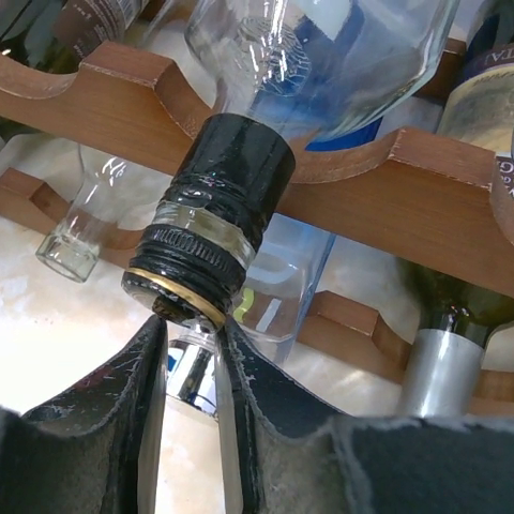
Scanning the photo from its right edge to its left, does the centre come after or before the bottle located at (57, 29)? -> before
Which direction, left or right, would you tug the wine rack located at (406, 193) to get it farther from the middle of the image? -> right
